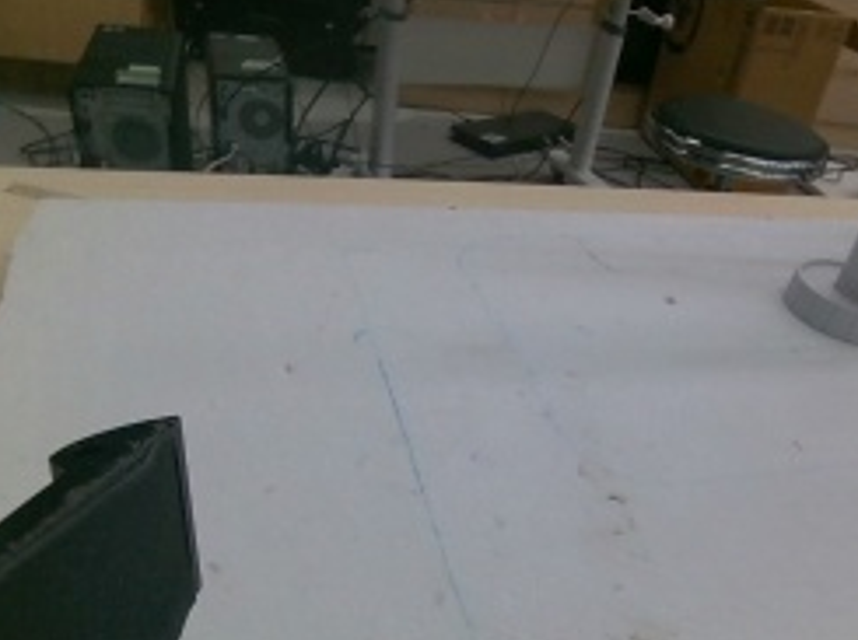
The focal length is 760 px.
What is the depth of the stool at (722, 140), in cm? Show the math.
Actual size ≈ 29.8 cm
Endpoints: (651, 117), (820, 173)
Apparent size = √((820 - 651)² + (173 - 117)²) = 178 px
Depth = focal length × actual size / apparent size = 760 × 29.8 / 178 = 127.2 cm
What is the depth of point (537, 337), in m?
0.313
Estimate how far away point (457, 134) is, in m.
2.326
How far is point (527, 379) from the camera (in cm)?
29.0
